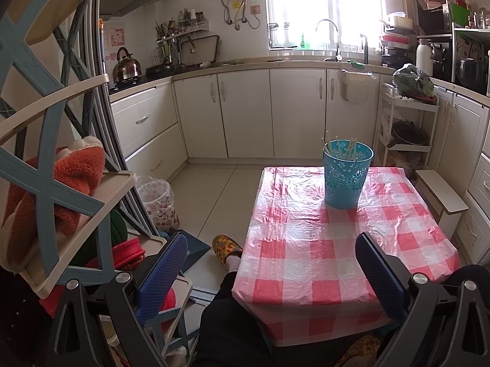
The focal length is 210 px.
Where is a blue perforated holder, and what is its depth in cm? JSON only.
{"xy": [347, 175], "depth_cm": 48.2}
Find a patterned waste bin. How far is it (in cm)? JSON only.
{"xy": [159, 202], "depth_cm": 92.6}
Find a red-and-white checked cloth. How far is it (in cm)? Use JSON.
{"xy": [339, 253], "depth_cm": 42.1}
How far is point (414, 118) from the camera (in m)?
1.185
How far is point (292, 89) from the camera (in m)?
1.293
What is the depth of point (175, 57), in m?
1.581
